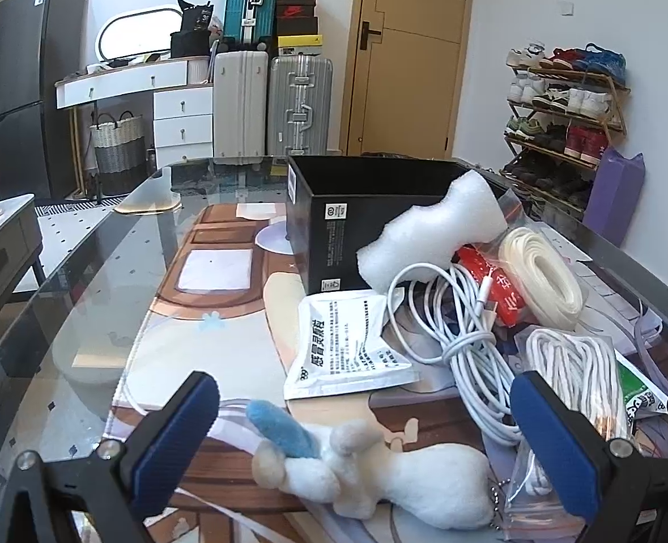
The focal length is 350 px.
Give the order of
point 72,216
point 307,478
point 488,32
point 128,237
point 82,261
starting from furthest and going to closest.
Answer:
point 488,32 → point 72,216 → point 128,237 → point 82,261 → point 307,478

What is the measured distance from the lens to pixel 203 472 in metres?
0.12

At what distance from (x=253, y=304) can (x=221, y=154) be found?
5.996 feet

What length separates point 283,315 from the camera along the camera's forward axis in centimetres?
22.1

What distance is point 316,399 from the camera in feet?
0.54

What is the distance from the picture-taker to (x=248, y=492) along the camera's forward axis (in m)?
0.12

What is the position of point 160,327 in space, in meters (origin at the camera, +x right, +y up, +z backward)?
(-0.111, -0.035, -0.200)

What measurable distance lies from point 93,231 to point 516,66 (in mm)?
2016

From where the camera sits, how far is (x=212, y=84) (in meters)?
1.61

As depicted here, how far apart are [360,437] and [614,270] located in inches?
15.22

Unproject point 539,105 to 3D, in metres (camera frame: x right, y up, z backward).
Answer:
(1.002, 0.835, -1.367)

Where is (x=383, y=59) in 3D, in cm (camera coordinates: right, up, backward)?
(32.2, 152.3, -215.5)

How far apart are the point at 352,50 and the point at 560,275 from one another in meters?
2.42

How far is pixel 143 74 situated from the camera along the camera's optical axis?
1457 millimetres

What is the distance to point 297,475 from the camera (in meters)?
0.10

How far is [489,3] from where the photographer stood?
180.1 cm

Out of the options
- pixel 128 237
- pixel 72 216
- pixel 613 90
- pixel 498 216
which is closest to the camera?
pixel 498 216

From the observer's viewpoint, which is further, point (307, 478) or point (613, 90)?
point (613, 90)

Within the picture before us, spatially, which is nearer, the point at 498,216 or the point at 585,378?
the point at 585,378

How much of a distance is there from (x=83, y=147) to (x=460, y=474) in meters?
2.49

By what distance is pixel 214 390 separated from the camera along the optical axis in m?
0.11

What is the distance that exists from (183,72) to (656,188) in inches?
95.21

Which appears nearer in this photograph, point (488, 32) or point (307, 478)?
point (307, 478)
